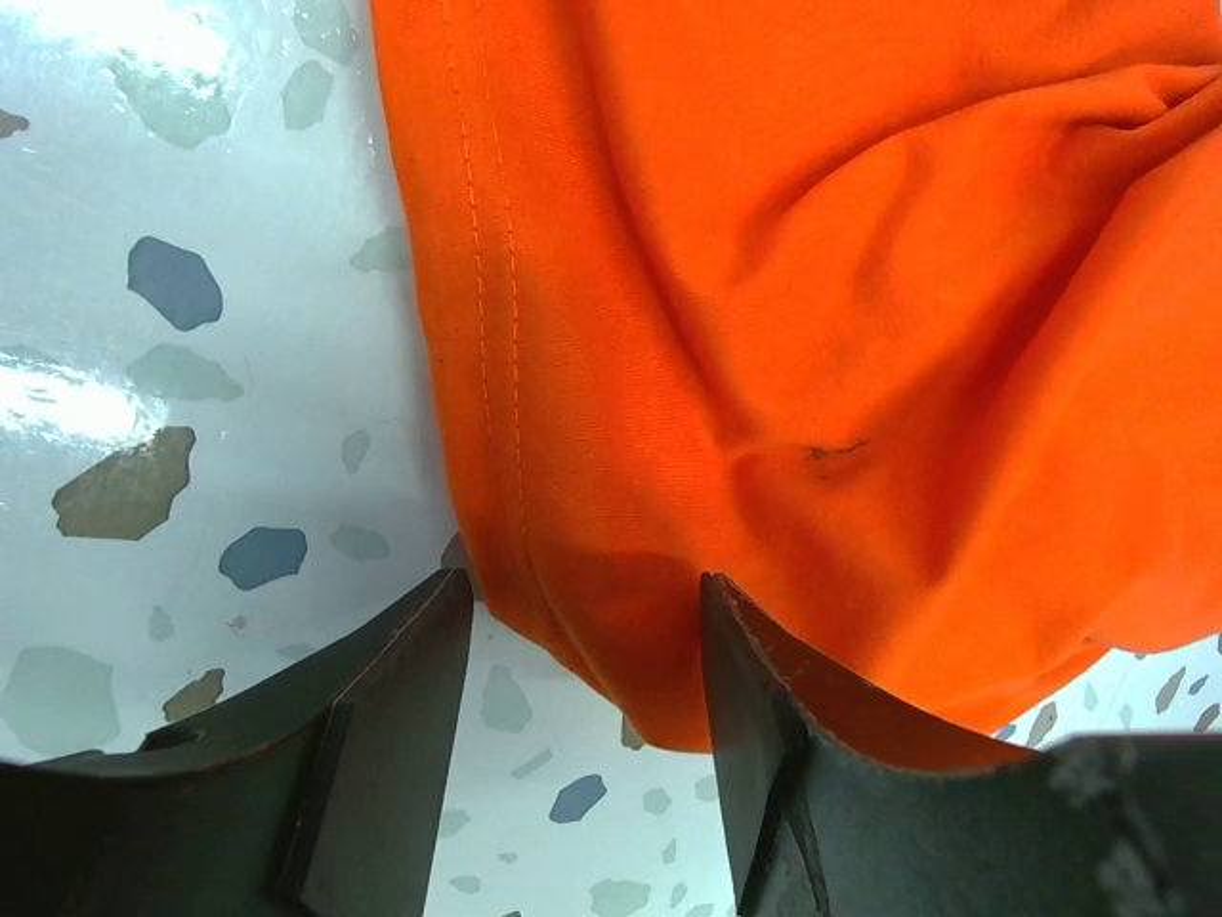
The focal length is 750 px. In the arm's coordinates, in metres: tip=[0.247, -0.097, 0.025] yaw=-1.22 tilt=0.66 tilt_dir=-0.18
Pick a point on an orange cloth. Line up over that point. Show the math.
Orange cloth: at (821, 300)
Where the gripper would land: (577, 582)
Offset right in the picture ~ 0.052 m
Offset up in the picture ~ 0.054 m
Picture right, in the arm's axes = (cos(yaw), sin(yaw)) = (cos(-1.22), sin(-1.22)) = (0.344, -0.939)
Picture up, in the arm's axes = (-sin(yaw), cos(yaw)) = (0.939, 0.344)
Move = offset right * picture right + offset up * picture up = 0.052 * (0.344, -0.939) + 0.054 * (0.939, 0.344) = (0.069, -0.030) m
Target = tip + move = (0.247, -0.097) + (0.069, -0.030) = (0.316, -0.127) m
Length of the move = sqrt(0.069**2 + (-0.030)**2) = 0.075 m
Lined up already (within 0.02 m)? 0.075 >= 0.02, so no
